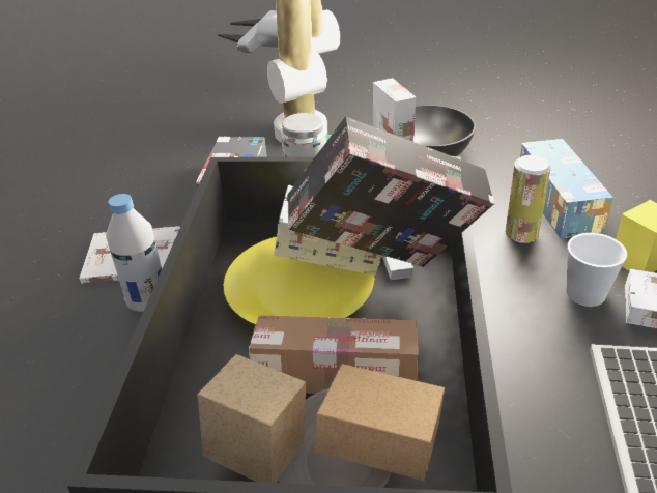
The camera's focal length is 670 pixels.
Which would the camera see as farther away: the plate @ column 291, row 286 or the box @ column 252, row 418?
the plate
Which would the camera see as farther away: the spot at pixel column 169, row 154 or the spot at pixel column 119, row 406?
the spot at pixel column 169, row 154
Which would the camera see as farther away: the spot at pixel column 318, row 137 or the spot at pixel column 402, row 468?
the spot at pixel column 318, row 137
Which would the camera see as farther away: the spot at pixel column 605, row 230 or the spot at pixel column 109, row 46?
the spot at pixel column 109, row 46
